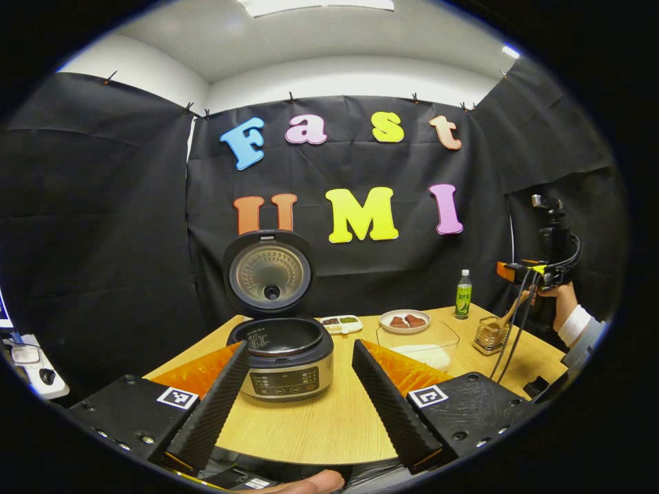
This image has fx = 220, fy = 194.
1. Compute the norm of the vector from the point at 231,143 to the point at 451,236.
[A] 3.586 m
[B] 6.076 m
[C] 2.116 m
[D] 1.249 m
D
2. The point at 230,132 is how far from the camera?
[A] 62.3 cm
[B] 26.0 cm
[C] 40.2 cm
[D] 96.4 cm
D
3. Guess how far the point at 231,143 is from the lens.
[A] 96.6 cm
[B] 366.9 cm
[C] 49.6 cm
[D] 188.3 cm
A
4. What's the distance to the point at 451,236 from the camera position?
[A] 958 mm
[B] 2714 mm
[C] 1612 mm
A
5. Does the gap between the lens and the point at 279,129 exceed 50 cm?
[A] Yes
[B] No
A
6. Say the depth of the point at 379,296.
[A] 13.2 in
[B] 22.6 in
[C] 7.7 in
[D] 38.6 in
D
